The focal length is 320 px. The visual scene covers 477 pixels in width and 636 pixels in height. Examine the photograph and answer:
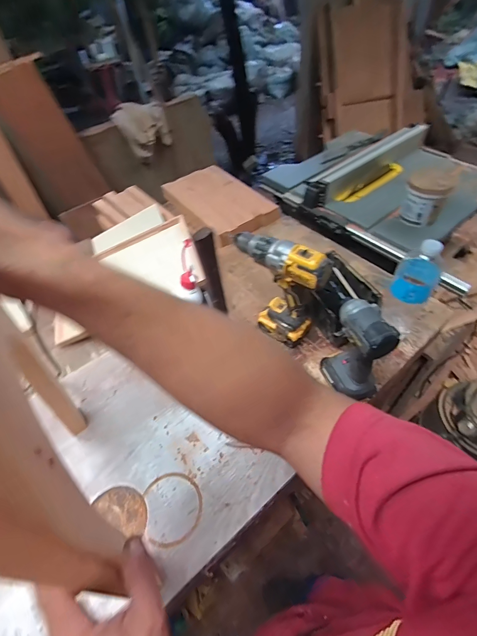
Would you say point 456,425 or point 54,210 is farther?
point 54,210

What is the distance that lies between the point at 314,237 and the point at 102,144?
1.399 metres

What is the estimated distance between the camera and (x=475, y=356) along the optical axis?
161.5 centimetres

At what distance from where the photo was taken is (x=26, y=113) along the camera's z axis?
1.495 metres

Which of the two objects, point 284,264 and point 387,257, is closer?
point 284,264

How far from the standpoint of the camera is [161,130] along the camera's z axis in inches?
76.91

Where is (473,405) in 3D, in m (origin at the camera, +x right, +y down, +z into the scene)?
(0.775, 0.289, 1.047)

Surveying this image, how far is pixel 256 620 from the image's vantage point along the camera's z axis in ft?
3.578

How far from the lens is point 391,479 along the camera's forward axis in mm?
212

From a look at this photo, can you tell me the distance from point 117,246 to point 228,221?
35.3 cm

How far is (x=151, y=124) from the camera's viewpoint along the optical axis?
1.872 meters

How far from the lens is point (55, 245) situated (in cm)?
17.0

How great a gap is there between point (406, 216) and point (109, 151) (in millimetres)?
1580

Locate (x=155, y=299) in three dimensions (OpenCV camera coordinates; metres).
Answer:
(-0.053, -0.012, 0.202)

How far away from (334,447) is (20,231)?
24.4cm

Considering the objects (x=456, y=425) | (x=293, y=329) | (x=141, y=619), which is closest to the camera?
(x=141, y=619)

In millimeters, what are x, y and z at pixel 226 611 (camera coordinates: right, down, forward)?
(-41, 1016, 1097)

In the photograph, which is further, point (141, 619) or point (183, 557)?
point (183, 557)

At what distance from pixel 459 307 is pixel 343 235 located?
1.690ft

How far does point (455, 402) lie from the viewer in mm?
1103

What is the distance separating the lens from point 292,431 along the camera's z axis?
0.853 feet

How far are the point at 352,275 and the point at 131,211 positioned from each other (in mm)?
680

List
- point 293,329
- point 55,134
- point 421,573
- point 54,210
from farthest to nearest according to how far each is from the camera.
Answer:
point 54,210, point 55,134, point 293,329, point 421,573
